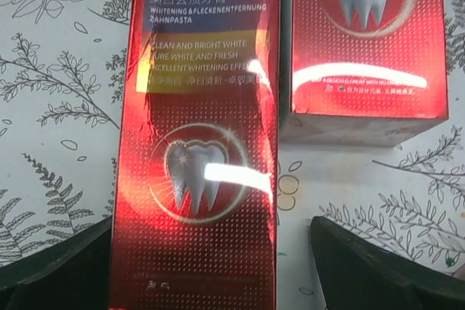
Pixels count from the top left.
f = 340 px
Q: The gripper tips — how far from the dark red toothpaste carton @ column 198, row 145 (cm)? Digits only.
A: 4.5
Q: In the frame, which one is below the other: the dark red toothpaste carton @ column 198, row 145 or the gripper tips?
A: the gripper tips
